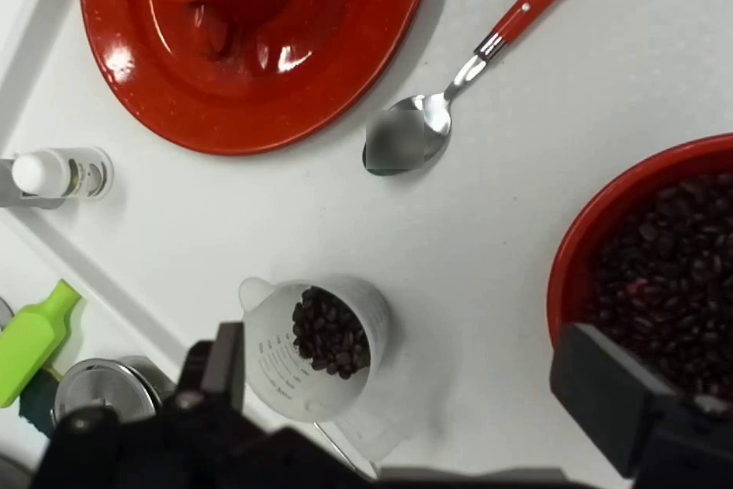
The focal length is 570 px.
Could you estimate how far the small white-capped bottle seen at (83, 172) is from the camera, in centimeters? About 43.9 cm.
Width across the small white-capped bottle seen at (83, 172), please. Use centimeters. About 3.7 cm.
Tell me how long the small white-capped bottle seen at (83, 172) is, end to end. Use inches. About 3.1 in.
